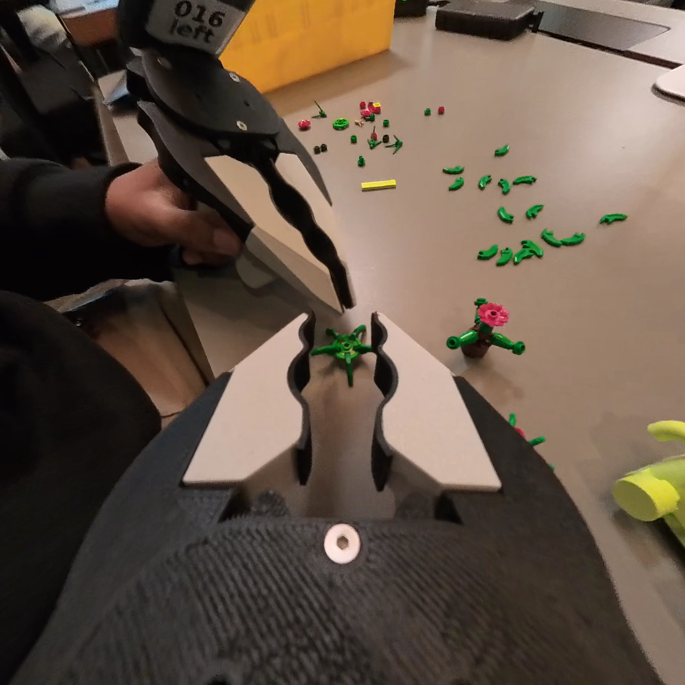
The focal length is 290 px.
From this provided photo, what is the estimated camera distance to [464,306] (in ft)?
0.661

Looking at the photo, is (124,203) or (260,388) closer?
(260,388)

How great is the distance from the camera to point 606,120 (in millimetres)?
295

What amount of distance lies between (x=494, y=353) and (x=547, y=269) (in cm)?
8.4

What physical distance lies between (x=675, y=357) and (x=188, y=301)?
321 millimetres

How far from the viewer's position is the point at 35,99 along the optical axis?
0.765m

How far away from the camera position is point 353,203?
0.886 feet

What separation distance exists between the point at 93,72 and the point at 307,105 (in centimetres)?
47.7

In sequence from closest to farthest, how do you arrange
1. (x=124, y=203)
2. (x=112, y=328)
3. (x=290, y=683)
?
(x=290, y=683) → (x=124, y=203) → (x=112, y=328)

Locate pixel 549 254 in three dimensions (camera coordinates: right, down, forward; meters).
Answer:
(0.154, -0.065, 0.216)

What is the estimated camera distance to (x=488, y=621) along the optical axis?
0.042m

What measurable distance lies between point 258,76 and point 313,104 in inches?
3.49

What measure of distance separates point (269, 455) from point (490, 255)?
0.710ft

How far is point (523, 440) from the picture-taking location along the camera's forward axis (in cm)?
7.2

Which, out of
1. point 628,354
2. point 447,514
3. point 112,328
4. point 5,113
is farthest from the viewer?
point 5,113

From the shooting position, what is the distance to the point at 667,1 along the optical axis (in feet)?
6.581

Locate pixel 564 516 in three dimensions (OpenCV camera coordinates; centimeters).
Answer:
(4.4, 3.4, 5.8)

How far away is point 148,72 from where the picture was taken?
13.7 centimetres

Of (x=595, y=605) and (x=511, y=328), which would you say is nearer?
(x=595, y=605)

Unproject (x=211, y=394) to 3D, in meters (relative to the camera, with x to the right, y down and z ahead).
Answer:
(-0.038, 0.015, 0.086)

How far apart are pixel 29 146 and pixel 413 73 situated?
0.981m

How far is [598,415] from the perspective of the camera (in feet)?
0.517

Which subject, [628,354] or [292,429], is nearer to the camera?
[292,429]
